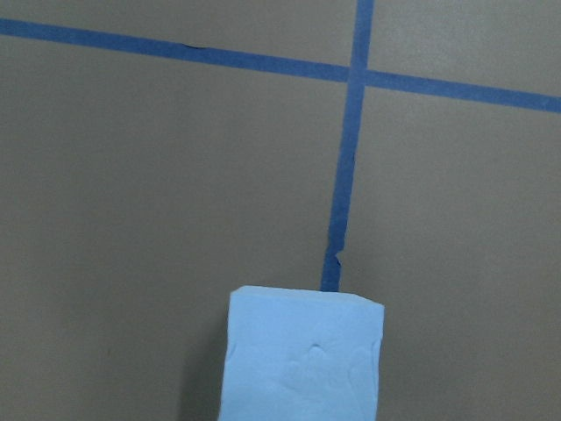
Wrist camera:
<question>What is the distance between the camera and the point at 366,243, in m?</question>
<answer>0.220 m.</answer>
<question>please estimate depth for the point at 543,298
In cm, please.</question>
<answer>21.7 cm.</answer>
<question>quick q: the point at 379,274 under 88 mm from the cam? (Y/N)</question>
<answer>N.</answer>
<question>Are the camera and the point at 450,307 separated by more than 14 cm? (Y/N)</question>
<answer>Y.</answer>
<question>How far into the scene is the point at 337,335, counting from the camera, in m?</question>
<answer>0.145 m.</answer>
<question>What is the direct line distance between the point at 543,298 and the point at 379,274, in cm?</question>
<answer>9.0 cm.</answer>
